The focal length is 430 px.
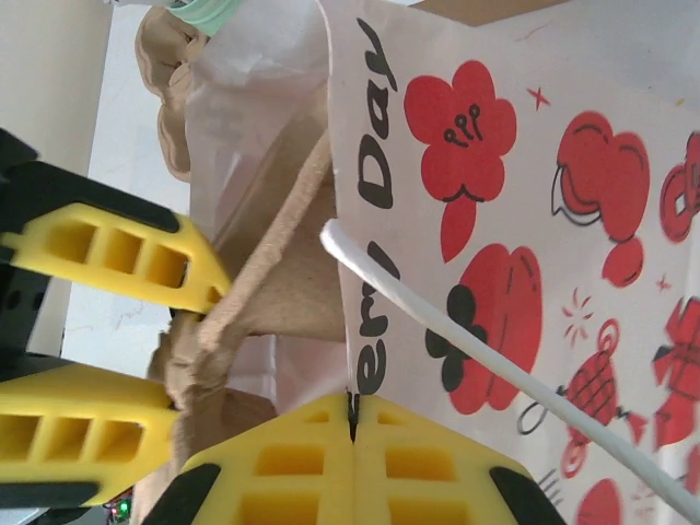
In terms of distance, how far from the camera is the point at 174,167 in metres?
0.45

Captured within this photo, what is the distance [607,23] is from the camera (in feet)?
1.07

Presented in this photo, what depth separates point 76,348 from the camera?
0.70 m

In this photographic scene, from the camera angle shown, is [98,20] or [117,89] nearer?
[117,89]

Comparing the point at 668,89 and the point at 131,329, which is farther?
the point at 131,329

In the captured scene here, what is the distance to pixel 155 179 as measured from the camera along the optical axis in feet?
2.02

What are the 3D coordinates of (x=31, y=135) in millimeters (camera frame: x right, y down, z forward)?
(-533, -215, 716)

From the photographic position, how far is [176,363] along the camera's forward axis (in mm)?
116

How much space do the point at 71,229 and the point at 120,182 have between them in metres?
0.63

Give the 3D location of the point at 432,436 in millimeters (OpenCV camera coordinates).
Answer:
(14, 29, 72)

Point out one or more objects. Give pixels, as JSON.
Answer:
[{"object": "red-printed bag wall", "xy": [525, 219]}, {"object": "carrier", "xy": [273, 284]}]

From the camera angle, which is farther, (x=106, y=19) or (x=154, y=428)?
(x=106, y=19)

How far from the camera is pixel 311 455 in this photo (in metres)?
0.07

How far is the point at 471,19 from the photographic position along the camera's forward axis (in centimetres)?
37.2

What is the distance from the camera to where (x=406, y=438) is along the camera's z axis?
0.07 m

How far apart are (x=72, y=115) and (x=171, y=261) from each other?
0.82 m

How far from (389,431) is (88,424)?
0.281 ft

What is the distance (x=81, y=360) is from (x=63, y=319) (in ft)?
0.39
